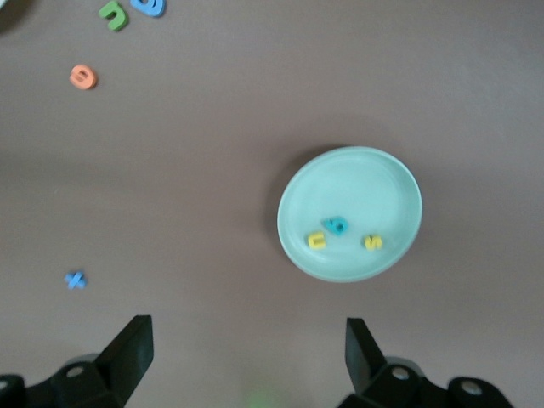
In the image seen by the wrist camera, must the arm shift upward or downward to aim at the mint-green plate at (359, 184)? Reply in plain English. Go up.
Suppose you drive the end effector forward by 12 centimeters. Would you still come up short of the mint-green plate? Yes.
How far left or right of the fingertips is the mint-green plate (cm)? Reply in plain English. 13.1 centimeters right, roughly.
